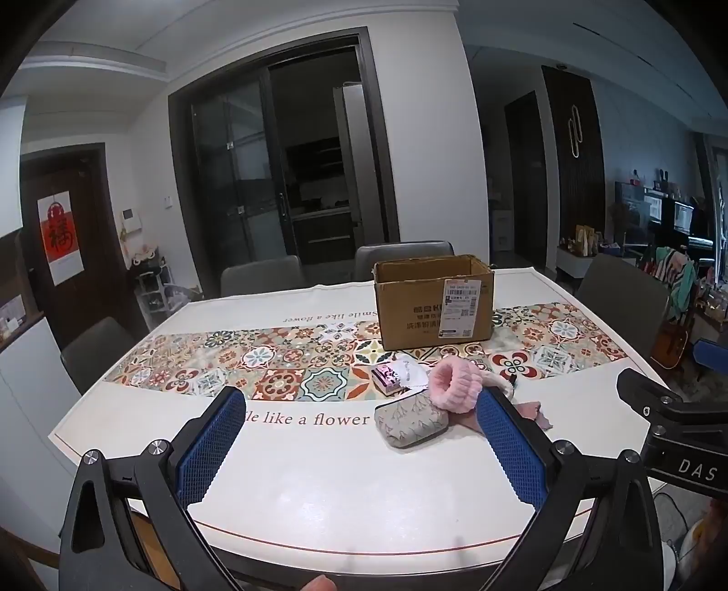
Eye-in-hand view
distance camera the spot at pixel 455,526 0.234 meters
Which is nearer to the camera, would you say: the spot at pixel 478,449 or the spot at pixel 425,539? The spot at pixel 425,539
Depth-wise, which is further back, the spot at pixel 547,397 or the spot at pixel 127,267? The spot at pixel 127,267
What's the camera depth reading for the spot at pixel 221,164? 1.683 meters
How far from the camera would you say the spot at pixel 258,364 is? 0.600 meters
